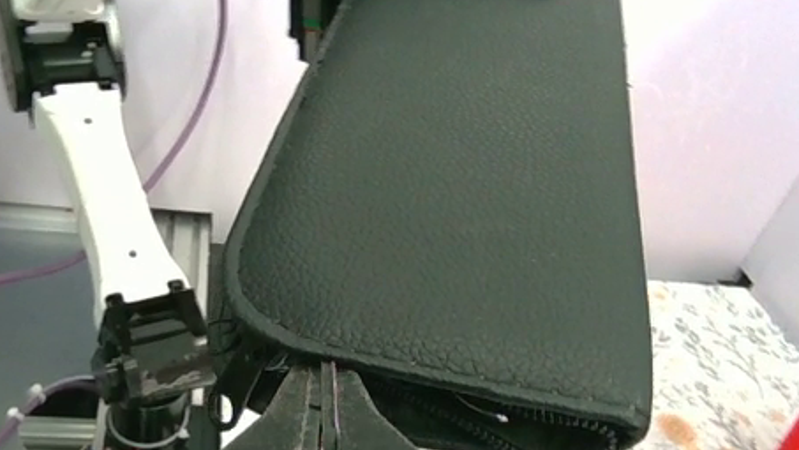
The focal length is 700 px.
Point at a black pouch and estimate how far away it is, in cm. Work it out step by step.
Pixel: (433, 239)
Edges: (249, 192), (635, 192)
Size in the image = 635 − 249 = 386 px
Physical size ≈ 8.8 cm
Depth = focal length × physical size / size in the image = 700 × 8.8 / 386 = 16.0 cm
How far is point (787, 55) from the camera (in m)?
0.77
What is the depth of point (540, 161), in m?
0.16
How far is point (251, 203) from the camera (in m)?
0.15
